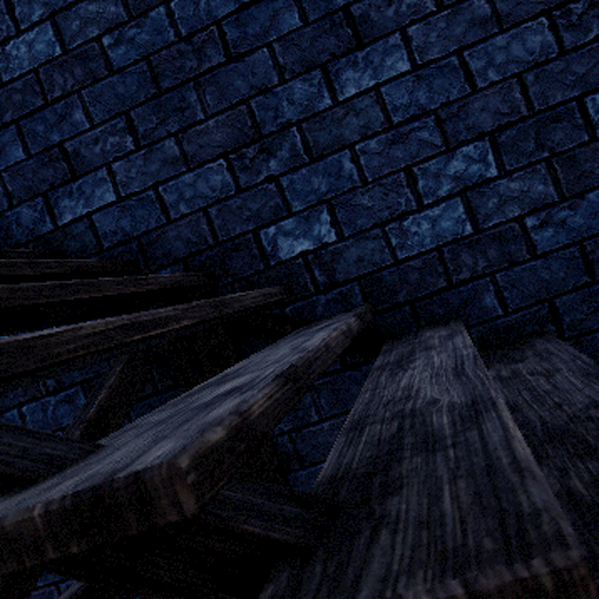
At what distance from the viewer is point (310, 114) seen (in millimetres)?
2404

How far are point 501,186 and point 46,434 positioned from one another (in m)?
1.98

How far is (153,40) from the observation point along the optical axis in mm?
2552

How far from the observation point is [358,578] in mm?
551

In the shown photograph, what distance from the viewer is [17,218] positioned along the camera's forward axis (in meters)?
2.79

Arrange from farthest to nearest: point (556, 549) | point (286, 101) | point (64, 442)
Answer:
point (286, 101)
point (64, 442)
point (556, 549)

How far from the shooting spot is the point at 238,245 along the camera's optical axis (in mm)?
2531

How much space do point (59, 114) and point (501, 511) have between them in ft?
9.10

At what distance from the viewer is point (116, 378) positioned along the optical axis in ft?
6.41

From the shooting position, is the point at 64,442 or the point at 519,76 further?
the point at 519,76

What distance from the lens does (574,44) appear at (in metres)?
2.12

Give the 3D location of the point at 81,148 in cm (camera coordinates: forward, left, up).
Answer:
(268, 104, 73)

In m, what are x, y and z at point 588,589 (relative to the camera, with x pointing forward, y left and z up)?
(0.45, -0.25, -0.25)

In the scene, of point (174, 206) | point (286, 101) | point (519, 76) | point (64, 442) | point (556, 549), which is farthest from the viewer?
point (174, 206)

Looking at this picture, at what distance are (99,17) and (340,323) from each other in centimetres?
200

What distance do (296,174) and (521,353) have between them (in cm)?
124

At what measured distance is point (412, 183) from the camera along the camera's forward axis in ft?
7.61

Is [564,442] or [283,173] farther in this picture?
[283,173]

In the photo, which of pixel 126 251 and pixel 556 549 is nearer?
pixel 556 549

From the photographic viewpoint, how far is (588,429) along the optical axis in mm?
1111

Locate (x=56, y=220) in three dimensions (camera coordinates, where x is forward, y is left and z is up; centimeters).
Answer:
(274, 119, 39)

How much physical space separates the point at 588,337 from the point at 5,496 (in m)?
2.18

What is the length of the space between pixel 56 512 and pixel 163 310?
77 cm
